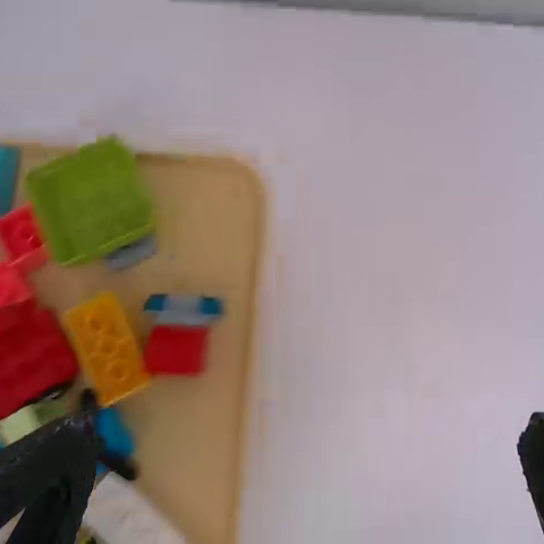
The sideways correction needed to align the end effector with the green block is 0.138 meters left.
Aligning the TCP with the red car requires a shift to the left.
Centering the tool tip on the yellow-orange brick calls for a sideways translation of 0.122 meters left.
